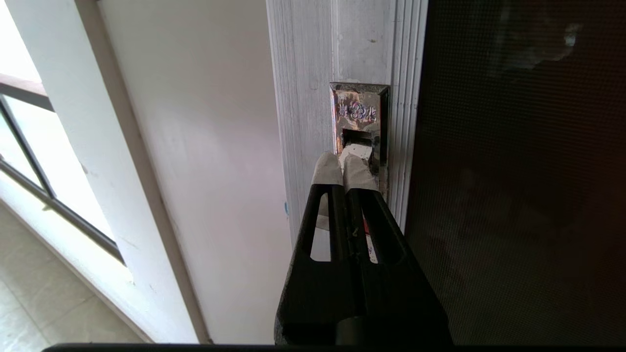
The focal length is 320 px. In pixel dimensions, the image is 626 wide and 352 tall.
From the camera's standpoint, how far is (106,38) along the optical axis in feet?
2.066

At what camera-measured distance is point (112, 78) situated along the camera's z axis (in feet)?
2.203

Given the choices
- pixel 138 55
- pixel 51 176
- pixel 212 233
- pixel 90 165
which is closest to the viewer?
pixel 138 55

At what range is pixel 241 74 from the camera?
457 mm

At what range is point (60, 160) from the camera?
55.39 inches

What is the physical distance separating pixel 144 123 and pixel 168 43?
239 millimetres

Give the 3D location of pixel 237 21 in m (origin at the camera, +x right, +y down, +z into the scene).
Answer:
(-0.101, -0.204, 0.417)

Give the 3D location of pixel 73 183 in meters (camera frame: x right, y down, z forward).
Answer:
(-1.108, 0.033, 1.453)

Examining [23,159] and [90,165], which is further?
[23,159]

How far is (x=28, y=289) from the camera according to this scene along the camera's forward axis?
6.671ft

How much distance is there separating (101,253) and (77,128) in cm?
82.5

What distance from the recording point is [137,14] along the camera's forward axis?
536 mm

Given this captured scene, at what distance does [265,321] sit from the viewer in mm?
780

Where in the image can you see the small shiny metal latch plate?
(359,117)

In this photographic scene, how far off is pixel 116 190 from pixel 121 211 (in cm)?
9.8

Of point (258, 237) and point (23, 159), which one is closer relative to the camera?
point (258, 237)

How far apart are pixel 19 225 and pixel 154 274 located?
2.497 m

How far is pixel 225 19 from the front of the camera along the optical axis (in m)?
0.428
